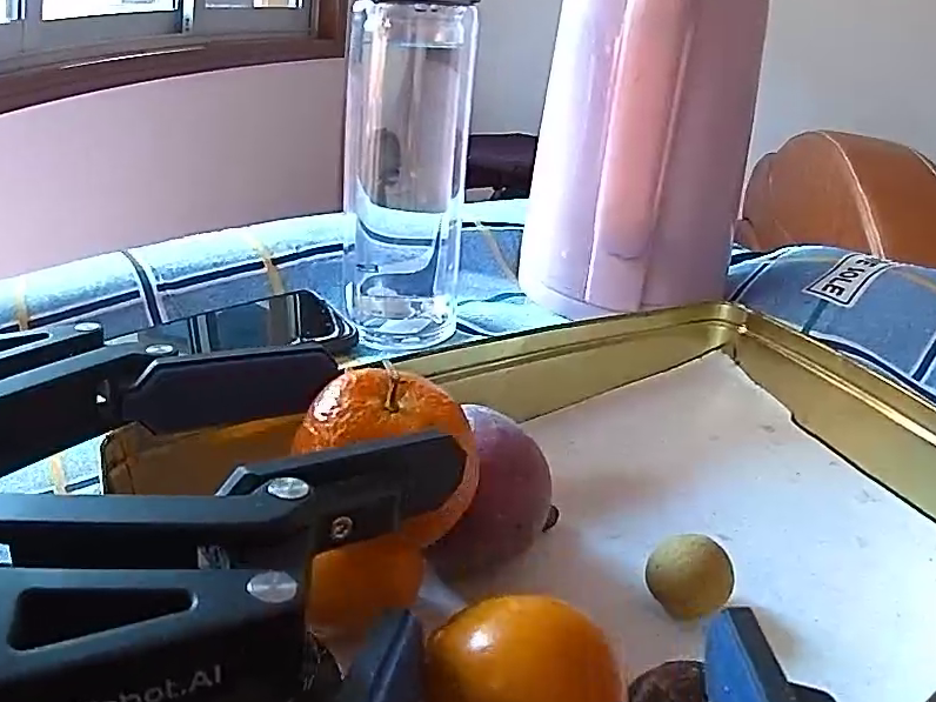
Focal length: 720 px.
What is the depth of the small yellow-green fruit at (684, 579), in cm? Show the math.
Actual size ≈ 2.5 cm
Endpoints: (658, 602), (721, 548)
Apparent size = sqrt((721 - 658)^2 + (602 - 548)^2) = 83 px
Depth = focal length * actual size / apparent size = 720 * 2.5 / 83 = 21.7 cm
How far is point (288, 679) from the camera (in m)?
0.093
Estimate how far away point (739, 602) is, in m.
0.227
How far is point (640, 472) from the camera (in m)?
0.282
